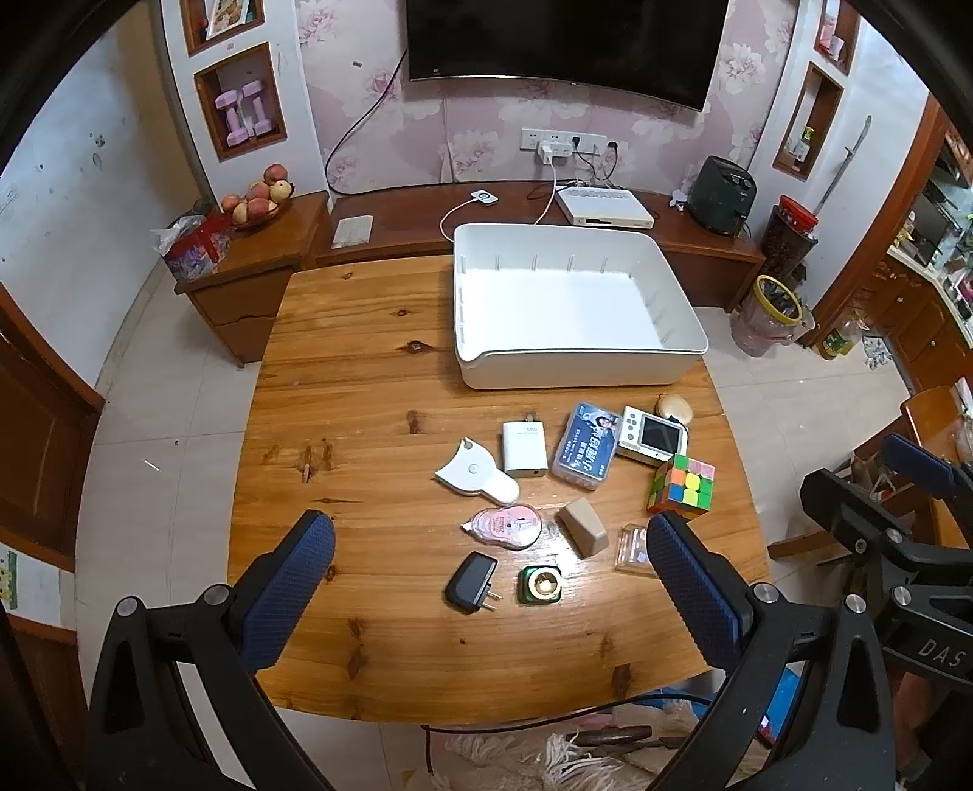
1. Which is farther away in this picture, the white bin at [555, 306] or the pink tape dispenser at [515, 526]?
Looks like the white bin.
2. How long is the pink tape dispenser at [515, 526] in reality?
That's around 7.2 cm.
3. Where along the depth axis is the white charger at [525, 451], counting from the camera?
Maybe 38.4 cm.
